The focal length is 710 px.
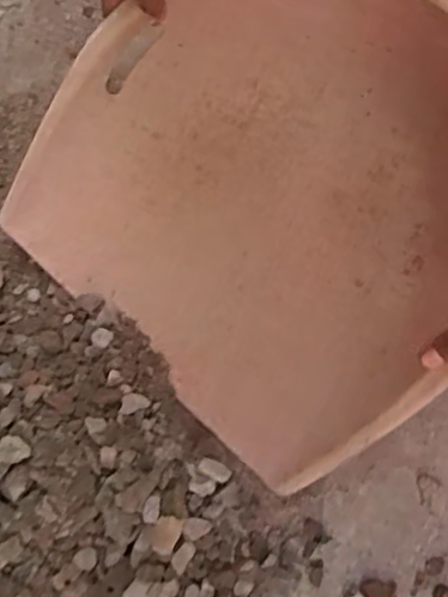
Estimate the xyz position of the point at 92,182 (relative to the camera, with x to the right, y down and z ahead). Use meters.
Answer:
(-0.126, -0.114, 0.693)

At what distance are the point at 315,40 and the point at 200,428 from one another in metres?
0.392

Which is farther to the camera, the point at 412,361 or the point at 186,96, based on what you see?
the point at 186,96

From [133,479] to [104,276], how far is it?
188mm

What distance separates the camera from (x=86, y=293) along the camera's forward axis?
0.670 m

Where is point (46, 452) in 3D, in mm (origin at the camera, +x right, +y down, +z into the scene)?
(-140, 120, 607)

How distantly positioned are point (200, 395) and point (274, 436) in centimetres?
7.6

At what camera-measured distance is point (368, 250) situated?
0.682 metres

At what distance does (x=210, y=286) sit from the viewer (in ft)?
2.250

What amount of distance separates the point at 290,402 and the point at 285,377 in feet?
0.075

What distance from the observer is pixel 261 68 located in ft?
2.333

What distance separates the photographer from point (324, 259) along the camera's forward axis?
0.680 meters

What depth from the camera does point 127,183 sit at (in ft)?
2.305

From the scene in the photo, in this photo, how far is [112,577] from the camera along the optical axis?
613mm

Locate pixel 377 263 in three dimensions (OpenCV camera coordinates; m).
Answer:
(0.149, -0.034, 0.674)

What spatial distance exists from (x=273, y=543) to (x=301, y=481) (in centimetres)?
5.7

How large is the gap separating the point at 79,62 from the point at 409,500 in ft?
1.600

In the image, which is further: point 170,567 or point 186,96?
point 186,96

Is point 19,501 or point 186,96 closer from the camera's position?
point 19,501

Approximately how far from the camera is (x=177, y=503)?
0.613m

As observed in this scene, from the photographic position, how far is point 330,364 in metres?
0.642
